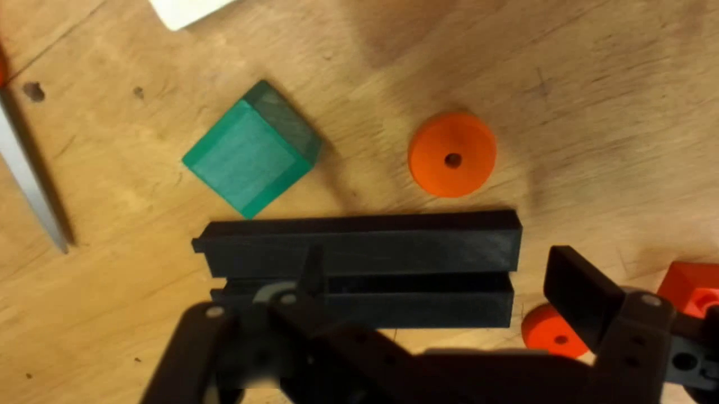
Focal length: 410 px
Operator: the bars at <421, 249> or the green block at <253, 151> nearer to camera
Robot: green block
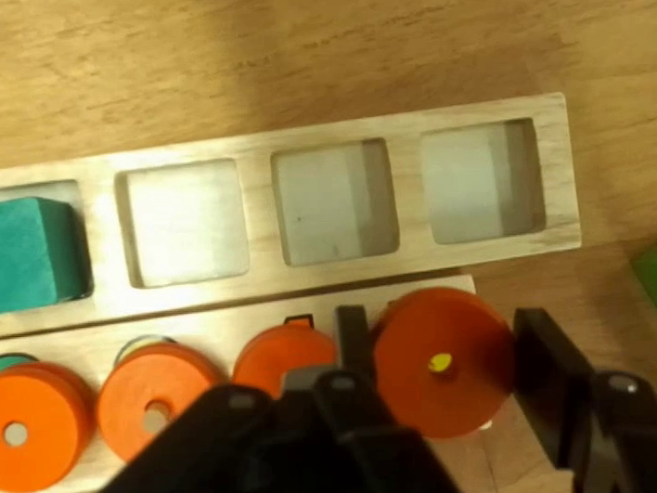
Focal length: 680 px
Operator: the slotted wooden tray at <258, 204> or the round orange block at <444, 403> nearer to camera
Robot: round orange block
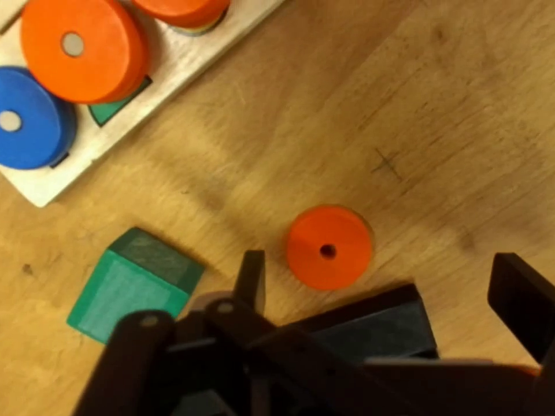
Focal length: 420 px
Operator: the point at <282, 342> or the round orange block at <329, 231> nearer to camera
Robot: point at <282, 342>
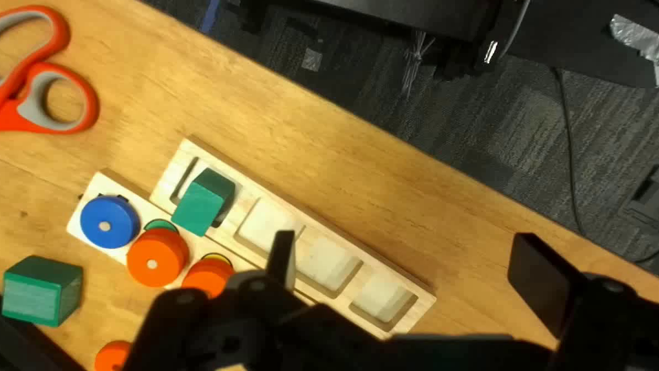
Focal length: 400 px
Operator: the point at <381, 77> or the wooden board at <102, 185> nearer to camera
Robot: wooden board at <102, 185>
